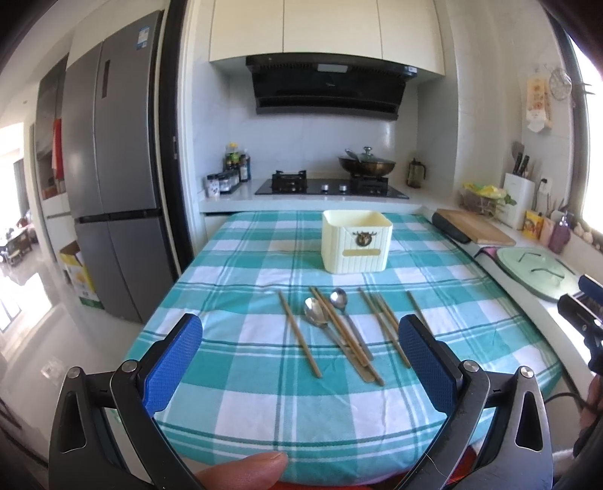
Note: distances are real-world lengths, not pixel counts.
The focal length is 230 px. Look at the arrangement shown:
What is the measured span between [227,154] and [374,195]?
895mm

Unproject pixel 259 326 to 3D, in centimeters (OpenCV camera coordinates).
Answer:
(-7.2, 14.1, 40.4)

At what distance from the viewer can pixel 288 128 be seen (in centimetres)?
133.9

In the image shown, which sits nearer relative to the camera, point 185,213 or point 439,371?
point 439,371

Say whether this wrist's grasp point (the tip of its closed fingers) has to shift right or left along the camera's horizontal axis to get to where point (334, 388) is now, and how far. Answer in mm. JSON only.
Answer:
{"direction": "right", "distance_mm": 49}

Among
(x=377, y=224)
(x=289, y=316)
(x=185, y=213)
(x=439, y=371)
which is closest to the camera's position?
(x=439, y=371)

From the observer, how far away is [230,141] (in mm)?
1363

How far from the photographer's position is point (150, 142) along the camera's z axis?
784 millimetres

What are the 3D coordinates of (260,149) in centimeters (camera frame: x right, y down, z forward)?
(-25.2, -64.4, 139.7)

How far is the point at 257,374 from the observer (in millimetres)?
309

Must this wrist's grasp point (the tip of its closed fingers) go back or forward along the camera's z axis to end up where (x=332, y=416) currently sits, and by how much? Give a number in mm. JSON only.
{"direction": "forward", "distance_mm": 114}

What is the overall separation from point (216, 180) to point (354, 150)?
900 mm

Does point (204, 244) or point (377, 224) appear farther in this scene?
point (204, 244)

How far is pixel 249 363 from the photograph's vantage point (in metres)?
0.329

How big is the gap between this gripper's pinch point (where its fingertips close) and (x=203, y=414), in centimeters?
25.0

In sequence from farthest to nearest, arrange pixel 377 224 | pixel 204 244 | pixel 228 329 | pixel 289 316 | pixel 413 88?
1. pixel 413 88
2. pixel 204 244
3. pixel 377 224
4. pixel 289 316
5. pixel 228 329

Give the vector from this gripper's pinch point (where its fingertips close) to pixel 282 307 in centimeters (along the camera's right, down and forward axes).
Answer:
(-3.3, 8.1, 32.5)

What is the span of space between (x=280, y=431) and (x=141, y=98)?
120.9cm

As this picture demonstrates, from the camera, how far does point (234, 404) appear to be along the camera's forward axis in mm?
258

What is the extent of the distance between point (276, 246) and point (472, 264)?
0.620 meters

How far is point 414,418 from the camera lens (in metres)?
0.221

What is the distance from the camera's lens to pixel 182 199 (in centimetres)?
89.3

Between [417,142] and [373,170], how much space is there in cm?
59.0

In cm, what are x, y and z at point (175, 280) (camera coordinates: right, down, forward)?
(-65.4, 16.4, 109.3)

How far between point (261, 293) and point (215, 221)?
643mm

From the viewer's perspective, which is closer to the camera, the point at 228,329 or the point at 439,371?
the point at 439,371

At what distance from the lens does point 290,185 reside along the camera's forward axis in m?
1.176
